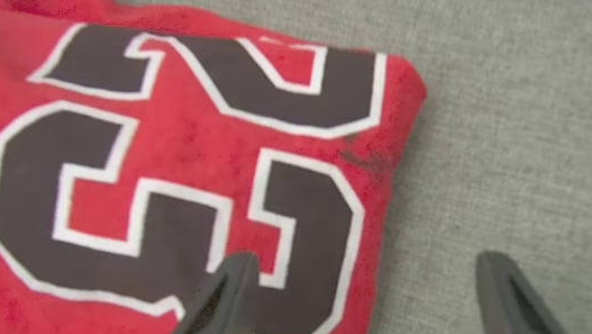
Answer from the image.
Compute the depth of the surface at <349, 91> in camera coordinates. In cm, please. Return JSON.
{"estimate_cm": 13.5}
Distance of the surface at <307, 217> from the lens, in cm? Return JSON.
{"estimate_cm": 12.3}
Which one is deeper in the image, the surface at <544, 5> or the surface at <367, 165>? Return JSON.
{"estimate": "surface at <544, 5>"}
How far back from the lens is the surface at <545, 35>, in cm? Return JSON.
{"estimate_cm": 15.3}
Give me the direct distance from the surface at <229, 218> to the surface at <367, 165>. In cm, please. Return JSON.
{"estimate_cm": 3.4}
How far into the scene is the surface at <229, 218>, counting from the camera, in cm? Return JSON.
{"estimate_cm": 12.1}
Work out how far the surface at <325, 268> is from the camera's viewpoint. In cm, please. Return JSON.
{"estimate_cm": 12.2}
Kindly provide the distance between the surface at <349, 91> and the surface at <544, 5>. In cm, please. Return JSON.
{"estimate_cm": 6.8}
